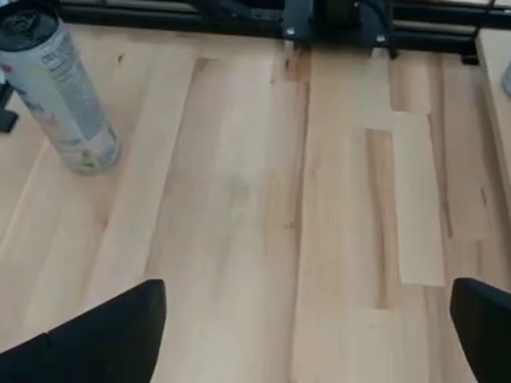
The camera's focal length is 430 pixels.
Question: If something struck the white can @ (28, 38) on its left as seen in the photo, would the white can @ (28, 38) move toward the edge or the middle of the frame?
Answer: The middle.

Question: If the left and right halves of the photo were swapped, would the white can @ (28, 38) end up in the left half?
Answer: No.

